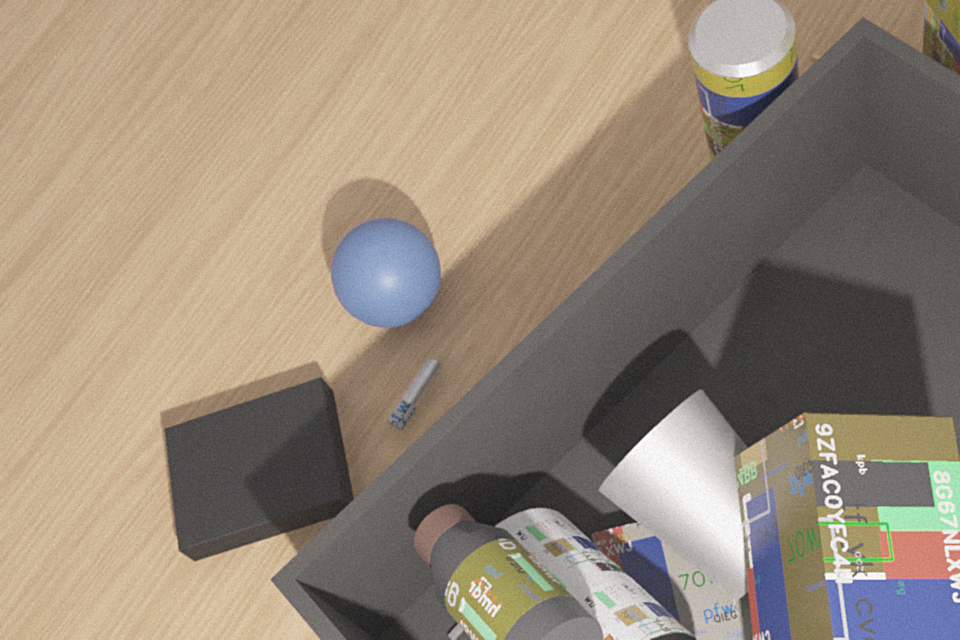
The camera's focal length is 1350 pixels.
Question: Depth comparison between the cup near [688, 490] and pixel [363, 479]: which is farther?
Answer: I'd go with pixel [363, 479].

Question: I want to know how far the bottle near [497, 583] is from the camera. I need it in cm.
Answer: Around 58.1 centimetres.

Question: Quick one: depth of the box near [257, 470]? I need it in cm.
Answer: The camera is 76.1 centimetres from the box near [257, 470].

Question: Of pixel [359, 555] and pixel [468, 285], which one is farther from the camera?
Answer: The more distant is pixel [468, 285].

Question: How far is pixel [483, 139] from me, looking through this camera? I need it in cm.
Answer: It's 85.2 centimetres away.

